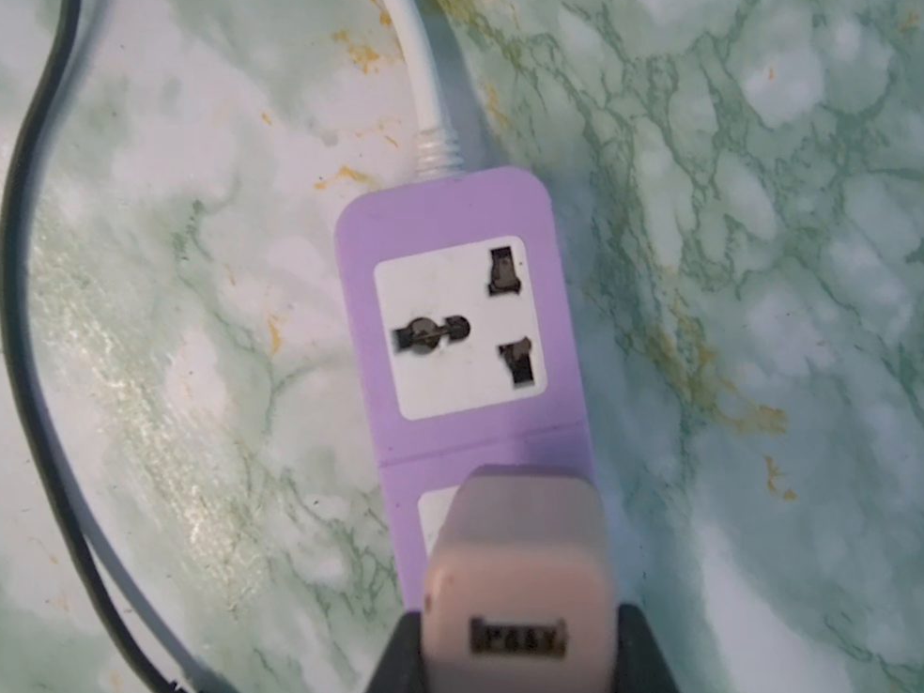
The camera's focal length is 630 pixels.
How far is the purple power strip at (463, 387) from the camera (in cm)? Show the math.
Physical size: about 4.7 cm
Edge pixels: (366, 406), (578, 365)
Apparent size = sqrt((578 - 366)^2 + (406 - 365)^2) = 216 px
Distance = focal length * physical size / apparent size = 630 * 4.7 / 216 = 13.7 cm
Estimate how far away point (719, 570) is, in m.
0.172
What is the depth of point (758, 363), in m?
0.167
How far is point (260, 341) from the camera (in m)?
0.165
